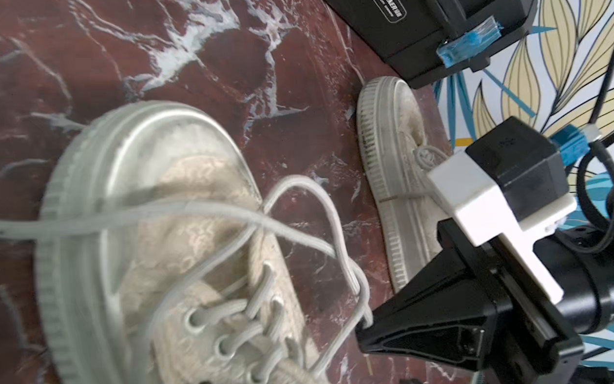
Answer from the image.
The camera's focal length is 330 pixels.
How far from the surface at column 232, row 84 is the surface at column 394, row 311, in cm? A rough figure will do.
18 centimeters.

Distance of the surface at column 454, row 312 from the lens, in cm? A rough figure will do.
18 centimeters.

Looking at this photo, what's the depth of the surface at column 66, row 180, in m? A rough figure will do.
0.12 meters.

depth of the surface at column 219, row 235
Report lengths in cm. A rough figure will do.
14 centimeters.

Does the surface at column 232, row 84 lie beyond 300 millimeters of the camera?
No.

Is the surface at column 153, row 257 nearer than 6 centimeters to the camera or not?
No.

